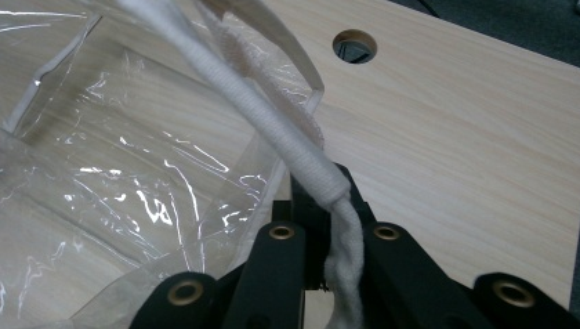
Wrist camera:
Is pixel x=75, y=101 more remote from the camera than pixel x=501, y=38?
no
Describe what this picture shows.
A black robotic gripper holds a white fabric-like strip attached to a clear plastic item above a light wood tabletop with a round hole in it.
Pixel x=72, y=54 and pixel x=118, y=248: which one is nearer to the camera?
The closer one is pixel x=118, y=248.
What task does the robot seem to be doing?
It seems to be gripping and handling a clear plastic bag or cover by its white edge.
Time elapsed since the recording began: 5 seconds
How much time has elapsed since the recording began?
5 seconds
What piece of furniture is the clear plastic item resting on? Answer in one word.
Table
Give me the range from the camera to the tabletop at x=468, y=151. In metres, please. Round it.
It's 0.29 m away.
